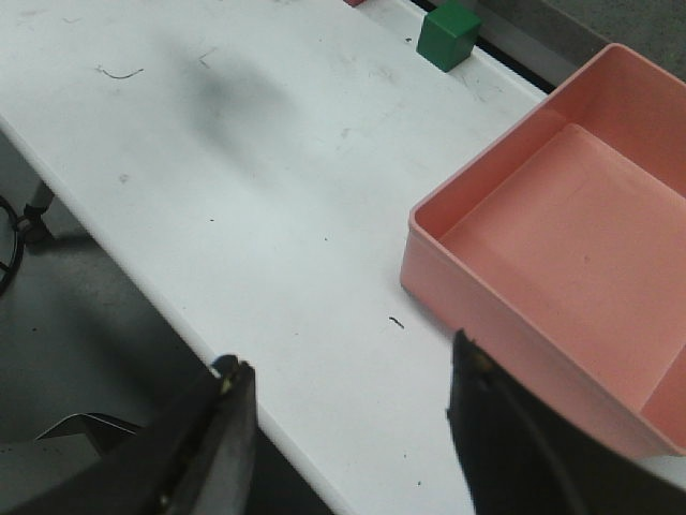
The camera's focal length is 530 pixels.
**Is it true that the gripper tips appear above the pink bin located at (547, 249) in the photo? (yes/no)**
no

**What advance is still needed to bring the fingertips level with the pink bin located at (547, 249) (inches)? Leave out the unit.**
14.7

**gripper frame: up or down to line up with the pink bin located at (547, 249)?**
down

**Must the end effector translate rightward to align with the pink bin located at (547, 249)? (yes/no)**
yes

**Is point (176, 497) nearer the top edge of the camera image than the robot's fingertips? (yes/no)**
no

